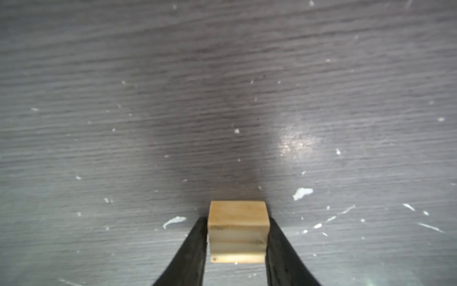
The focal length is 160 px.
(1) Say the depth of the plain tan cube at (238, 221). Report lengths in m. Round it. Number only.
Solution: 0.08
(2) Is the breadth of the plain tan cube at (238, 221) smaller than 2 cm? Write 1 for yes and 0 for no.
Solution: 0
